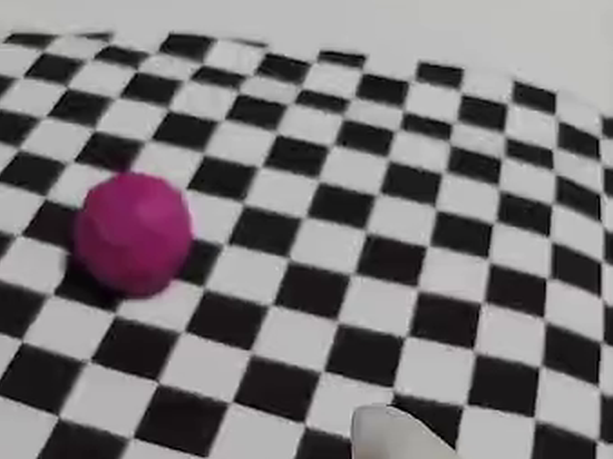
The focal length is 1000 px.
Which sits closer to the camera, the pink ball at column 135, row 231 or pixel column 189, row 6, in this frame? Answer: It looks like the pink ball at column 135, row 231 is nearer.
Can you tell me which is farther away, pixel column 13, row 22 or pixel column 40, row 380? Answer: Pixel column 13, row 22 sits farther back.
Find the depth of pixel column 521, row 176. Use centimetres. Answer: 35.1 cm, roughly.
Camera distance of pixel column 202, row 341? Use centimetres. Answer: Roughly 27.3 cm.
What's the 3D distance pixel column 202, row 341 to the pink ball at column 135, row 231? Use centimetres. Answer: Approximately 3.6 cm.
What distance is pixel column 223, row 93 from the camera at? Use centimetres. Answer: Estimated at 36.7 cm.
